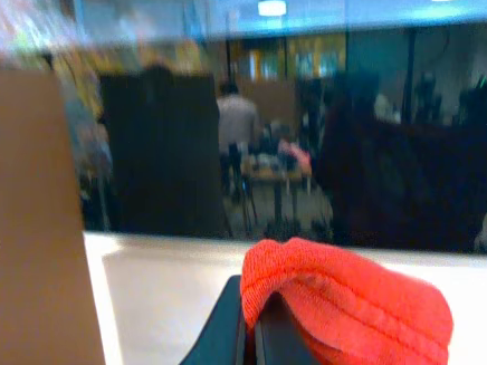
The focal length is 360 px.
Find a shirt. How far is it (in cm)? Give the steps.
Location: (237, 108)
Edge pixels: (237, 95), (239, 143)
Size in pixels = sqrt((239 - 237)**2 + (143 - 95)**2) = 48 px
Actual size ~ 10.4 cm
Depth = focal length * actual size / size in pixels = 360 * 10.4 / 48 = 78.0 cm
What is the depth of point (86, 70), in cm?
85.9
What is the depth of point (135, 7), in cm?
81.3
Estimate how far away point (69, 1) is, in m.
0.847
